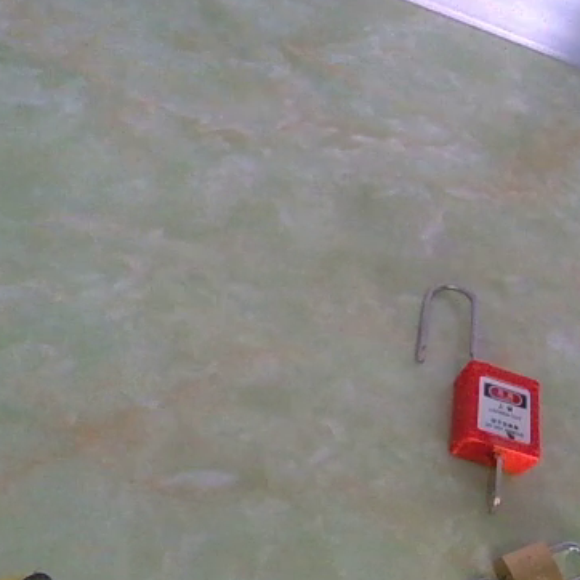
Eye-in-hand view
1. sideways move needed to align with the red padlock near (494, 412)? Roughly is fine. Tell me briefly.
Roughly 60 millimeters right.
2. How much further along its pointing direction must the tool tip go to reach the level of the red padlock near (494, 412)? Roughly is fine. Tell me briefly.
183 millimeters forward.
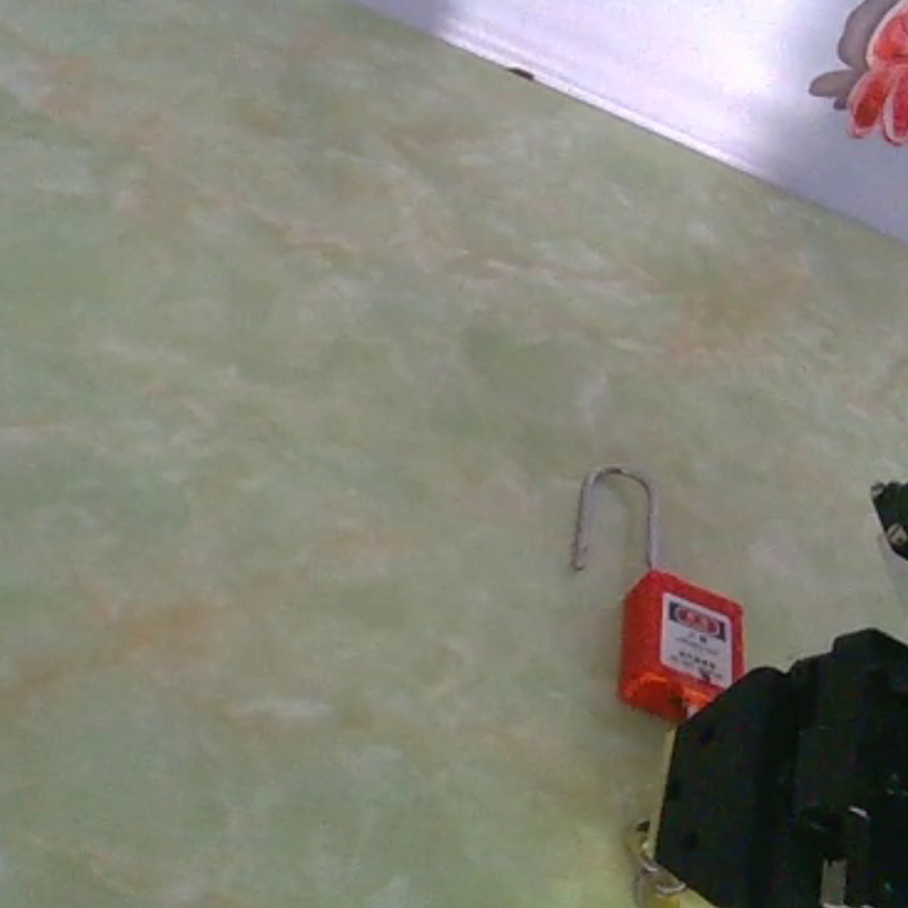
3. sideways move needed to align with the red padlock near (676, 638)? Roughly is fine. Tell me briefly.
Roughly 73 millimeters right.
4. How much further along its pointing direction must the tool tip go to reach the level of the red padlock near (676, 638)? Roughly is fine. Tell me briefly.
192 millimeters forward.
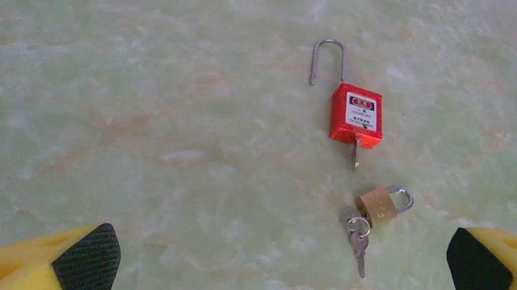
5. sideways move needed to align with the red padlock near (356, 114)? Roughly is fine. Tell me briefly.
Roughly 57 millimeters right.
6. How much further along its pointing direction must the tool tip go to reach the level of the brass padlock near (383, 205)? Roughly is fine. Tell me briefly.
126 millimeters forward.
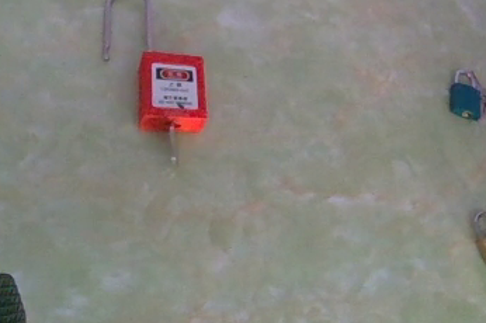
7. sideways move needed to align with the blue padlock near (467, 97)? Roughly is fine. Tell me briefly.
Roughly 139 millimeters right.
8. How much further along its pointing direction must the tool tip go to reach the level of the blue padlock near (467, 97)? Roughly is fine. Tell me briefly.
317 millimeters forward.
